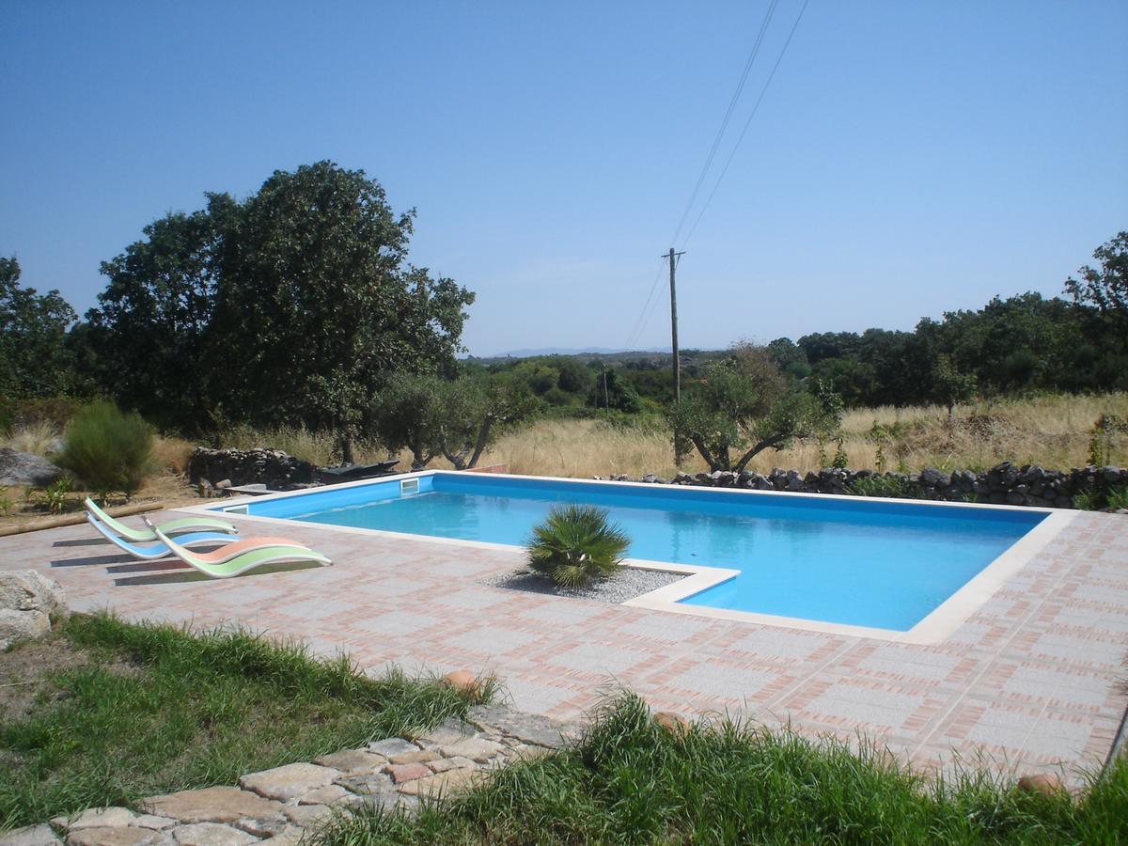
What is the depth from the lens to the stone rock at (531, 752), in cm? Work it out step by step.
Edge pixels: (518, 755), (553, 751)
True size across the view ≈ 15.1 cm
Size in pixels = √((553 − 518)² + (755 − 751)²) = 35 px
Focal length ≈ 870 px
Depth = focal length × true size / size in pixels = 870 × 15.1 / 35 = 375.3 cm
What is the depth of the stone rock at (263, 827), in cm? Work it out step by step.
Edge pixels: (232, 824), (285, 828)
True size across the view ≈ 18.7 cm
Size in pixels = √((285 − 232)² + (828 − 824)²) = 53 px
Depth = focal length × true size / size in pixels = 870 × 18.7 / 53 = 307.0 cm
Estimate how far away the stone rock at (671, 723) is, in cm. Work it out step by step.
Edge pixels: (655, 712), (686, 736)
True size across the view ≈ 17.0 cm
Size in pixels = √((686 − 655)² + (736 − 712)²) = 39 px
Depth = focal length × true size / size in pixels = 870 × 17.0 / 39 = 379.2 cm
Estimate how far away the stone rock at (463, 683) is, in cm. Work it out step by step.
Edge pixels: (443, 675), (478, 697)
True size across the view ≈ 21.2 cm
Size in pixels = √((478 − 443)² + (697 − 675)²) = 41 px
Depth = focal length × true size / size in pixels = 870 × 21.2 / 41 = 449.9 cm
